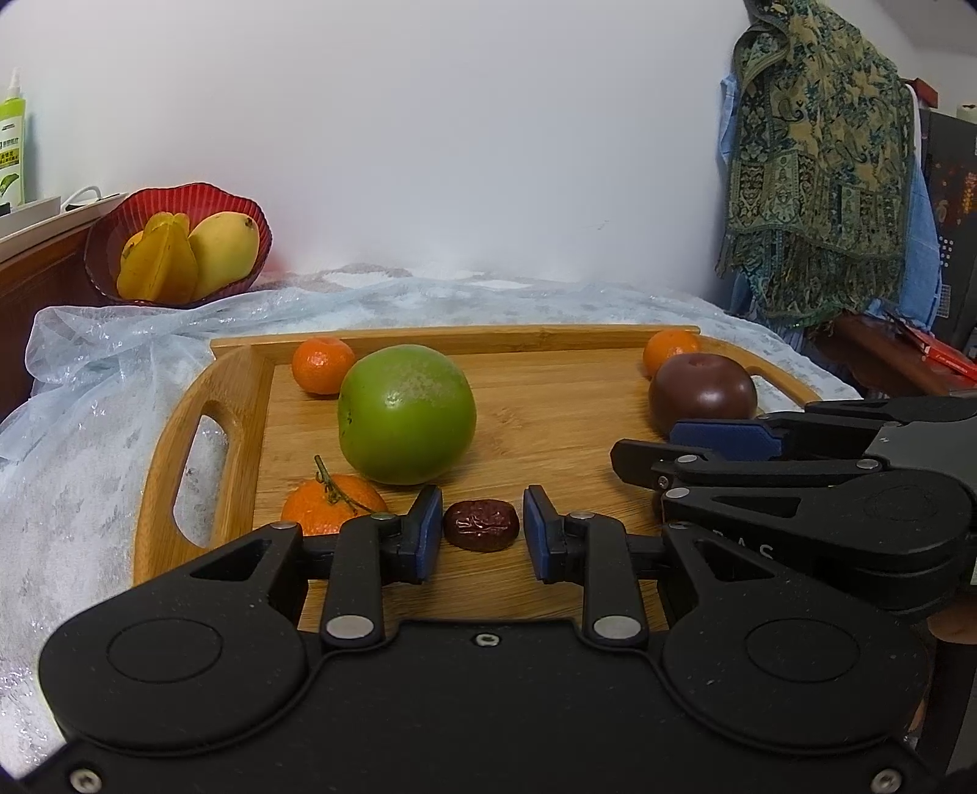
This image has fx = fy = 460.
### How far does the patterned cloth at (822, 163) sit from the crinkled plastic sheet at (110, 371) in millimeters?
991

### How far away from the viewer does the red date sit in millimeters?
164

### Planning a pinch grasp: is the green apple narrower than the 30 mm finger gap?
No

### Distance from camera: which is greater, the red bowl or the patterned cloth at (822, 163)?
patterned cloth

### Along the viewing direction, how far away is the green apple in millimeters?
170

